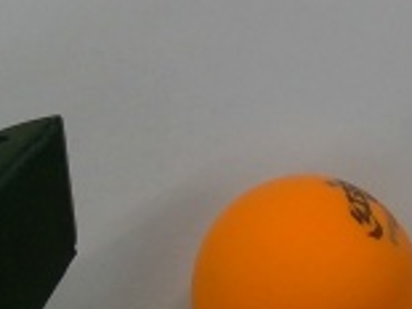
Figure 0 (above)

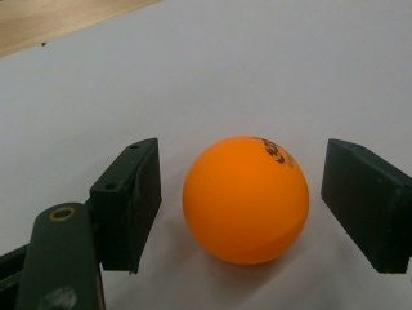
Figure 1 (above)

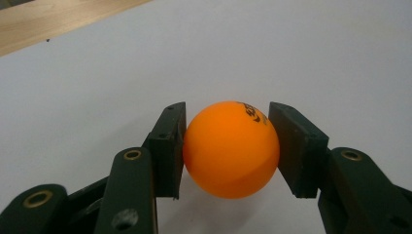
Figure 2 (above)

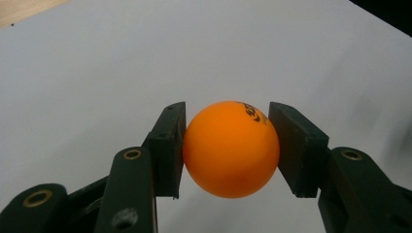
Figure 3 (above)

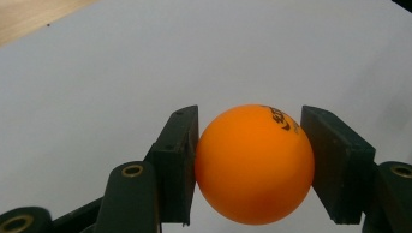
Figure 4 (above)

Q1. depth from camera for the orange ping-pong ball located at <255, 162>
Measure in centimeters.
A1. Looks like 7.1 cm.

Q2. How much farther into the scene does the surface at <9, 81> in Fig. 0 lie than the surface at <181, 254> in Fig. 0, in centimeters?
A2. 2.2 cm more distance.

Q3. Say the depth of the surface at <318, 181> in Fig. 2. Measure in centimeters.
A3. I'd say 7.5 cm.

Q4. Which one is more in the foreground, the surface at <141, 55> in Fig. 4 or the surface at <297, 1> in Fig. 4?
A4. It looks like the surface at <141, 55> in Fig. 4 is nearer.

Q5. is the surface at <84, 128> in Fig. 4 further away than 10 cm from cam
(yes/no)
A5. Yes.

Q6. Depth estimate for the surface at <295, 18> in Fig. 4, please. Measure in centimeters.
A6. The depth is 33.9 cm.

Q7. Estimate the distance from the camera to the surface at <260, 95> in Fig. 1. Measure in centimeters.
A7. Roughly 14.6 cm.

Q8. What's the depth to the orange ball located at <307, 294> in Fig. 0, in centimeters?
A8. Roughly 8.9 cm from the viewpoint.

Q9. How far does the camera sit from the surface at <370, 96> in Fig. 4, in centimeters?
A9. Somewhere near 29.4 cm.

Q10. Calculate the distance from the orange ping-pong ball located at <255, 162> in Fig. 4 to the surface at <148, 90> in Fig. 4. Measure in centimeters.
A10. Best guess: 21.0 cm.

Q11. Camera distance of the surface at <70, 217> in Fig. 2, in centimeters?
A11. It's about 5.9 cm away.

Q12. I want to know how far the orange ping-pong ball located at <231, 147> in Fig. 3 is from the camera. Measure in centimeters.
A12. Somewhere near 7.4 cm.

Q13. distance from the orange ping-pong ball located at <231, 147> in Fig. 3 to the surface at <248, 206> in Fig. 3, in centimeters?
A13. Looks like 12.4 cm.

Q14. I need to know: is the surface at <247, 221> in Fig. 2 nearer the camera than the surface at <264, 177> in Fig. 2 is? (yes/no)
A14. No.

